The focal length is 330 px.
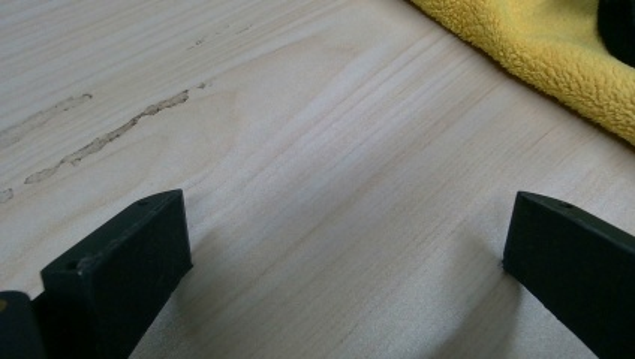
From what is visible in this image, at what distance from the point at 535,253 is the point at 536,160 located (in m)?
0.054

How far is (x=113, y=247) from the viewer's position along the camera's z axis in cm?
6.0

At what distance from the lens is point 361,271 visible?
3.84 inches

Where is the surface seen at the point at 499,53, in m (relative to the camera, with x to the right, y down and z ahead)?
(0.073, -0.051, 0.130)

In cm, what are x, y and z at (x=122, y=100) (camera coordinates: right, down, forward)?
(-7.6, -3.1, 12.5)

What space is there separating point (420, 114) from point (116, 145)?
0.368 feet

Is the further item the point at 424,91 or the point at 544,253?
the point at 424,91

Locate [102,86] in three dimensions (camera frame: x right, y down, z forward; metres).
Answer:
(-0.086, -0.037, 0.129)

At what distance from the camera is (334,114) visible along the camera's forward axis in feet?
0.403

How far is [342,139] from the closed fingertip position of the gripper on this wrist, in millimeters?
22

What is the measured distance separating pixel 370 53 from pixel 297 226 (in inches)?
3.20

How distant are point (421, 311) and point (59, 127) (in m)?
0.141

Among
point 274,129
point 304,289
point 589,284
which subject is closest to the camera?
point 589,284

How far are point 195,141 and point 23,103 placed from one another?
0.235 feet

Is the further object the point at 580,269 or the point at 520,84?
the point at 520,84

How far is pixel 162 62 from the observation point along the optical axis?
13.5 cm

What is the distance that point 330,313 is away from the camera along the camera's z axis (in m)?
0.092

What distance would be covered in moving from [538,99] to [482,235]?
65 millimetres

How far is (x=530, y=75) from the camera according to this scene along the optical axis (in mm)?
125

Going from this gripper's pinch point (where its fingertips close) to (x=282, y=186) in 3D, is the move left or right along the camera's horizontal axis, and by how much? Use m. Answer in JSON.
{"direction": "left", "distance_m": 0.021}

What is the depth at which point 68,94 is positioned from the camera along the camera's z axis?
0.416 feet

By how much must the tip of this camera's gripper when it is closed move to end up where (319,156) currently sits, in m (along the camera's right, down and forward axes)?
(-0.009, -0.016, 0.001)

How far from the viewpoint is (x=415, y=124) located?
121 millimetres

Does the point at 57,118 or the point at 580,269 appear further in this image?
the point at 57,118

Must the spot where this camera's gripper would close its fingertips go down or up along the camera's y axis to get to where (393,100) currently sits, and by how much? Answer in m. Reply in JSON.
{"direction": "up", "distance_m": 0.038}

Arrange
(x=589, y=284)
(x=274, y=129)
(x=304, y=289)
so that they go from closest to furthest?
(x=589, y=284), (x=304, y=289), (x=274, y=129)

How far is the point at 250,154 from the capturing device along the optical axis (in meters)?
0.115
